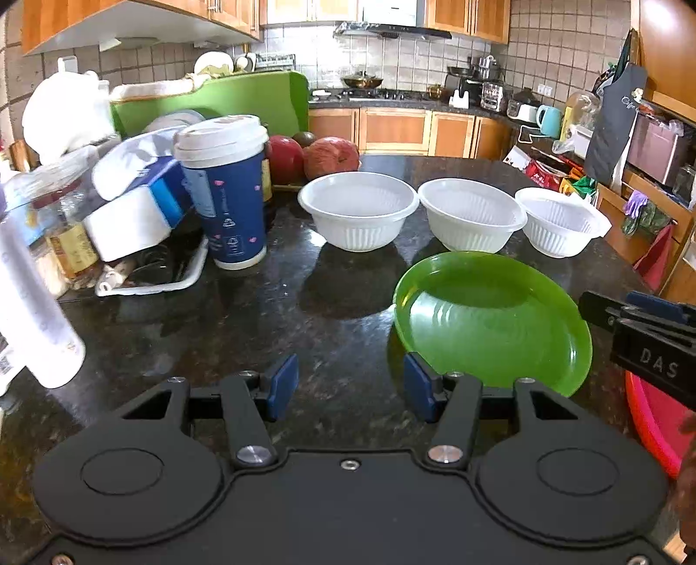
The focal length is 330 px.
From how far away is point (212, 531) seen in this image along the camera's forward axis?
1.46 inches

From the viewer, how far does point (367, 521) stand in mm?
43

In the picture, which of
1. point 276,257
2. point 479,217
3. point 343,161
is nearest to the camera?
point 276,257

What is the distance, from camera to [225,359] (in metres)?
0.246

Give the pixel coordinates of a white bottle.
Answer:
[35,313]

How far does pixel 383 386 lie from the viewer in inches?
9.19

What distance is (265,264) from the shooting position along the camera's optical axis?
345 mm

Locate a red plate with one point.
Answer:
(647,417)

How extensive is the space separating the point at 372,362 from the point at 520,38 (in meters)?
3.251

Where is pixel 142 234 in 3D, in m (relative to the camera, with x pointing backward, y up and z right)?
(-0.276, 0.050, -0.211)

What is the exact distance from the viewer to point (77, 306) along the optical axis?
27.8 centimetres

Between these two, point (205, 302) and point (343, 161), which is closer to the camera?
point (205, 302)

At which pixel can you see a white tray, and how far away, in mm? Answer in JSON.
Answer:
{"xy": [174, 278], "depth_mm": 304}

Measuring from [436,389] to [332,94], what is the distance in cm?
290.3

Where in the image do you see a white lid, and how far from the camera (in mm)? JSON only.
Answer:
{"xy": [221, 142], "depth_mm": 245}

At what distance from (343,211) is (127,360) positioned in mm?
297

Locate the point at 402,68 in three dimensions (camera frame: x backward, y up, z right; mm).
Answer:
(-2635, 2089, 490)

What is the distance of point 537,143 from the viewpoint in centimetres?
188.3

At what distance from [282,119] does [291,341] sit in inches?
19.23

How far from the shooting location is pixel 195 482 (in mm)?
47

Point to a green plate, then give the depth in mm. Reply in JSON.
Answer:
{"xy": [491, 317], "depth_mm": 289}
